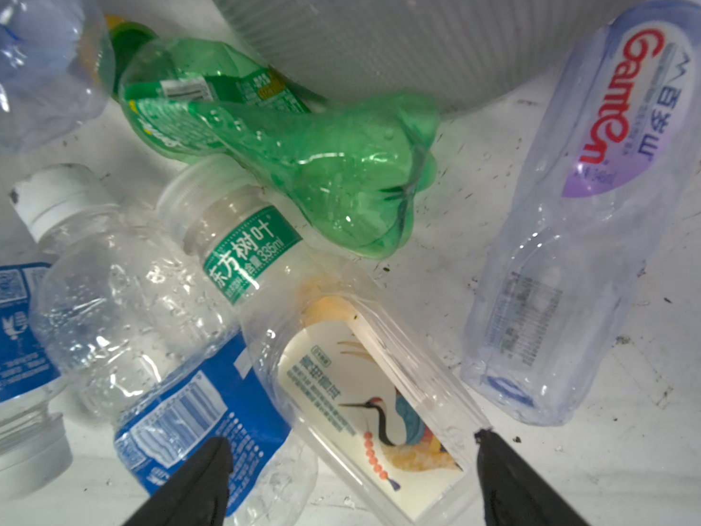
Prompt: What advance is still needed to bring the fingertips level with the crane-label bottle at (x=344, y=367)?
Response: ~2.3 centimeters

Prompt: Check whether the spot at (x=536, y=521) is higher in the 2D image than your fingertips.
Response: no

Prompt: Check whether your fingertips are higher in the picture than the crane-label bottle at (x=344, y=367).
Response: no

